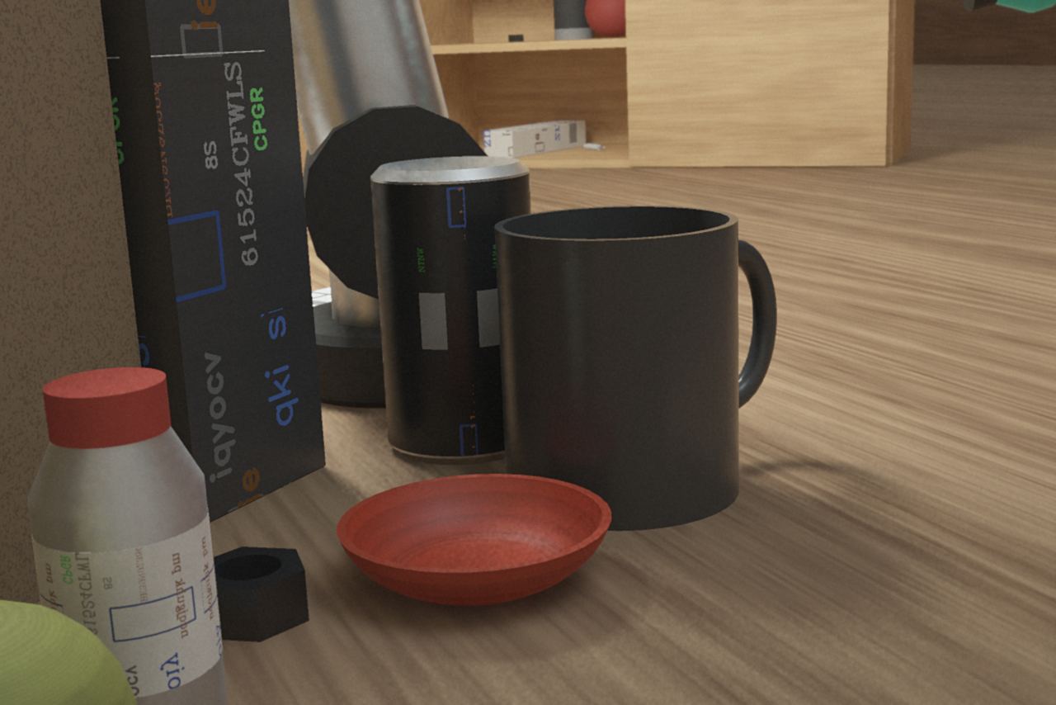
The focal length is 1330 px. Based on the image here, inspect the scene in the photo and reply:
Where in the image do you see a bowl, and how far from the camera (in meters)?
(474, 537), 0.461 meters

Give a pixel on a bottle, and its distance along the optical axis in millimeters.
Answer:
(129, 534), 326 millimeters

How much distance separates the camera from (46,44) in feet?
1.40

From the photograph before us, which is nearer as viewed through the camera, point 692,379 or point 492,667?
point 492,667

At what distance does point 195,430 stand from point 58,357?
0.07 metres

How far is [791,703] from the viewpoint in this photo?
349 mm

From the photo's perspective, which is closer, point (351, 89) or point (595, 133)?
point (351, 89)

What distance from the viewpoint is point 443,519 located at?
46.5 cm

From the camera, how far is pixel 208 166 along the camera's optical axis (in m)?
0.48

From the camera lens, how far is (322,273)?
1.02 meters

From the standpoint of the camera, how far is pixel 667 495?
0.47 meters

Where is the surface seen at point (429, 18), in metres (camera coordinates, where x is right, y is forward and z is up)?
(-0.137, 1.849, 0.463)

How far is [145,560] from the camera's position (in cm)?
32.9

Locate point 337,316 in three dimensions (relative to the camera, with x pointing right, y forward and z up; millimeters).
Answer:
(-97, 676, 18)

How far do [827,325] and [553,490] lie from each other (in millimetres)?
363

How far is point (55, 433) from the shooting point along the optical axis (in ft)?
1.08

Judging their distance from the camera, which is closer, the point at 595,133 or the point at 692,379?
the point at 692,379

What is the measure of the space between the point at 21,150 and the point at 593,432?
0.21 metres

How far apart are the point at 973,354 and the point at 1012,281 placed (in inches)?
8.23
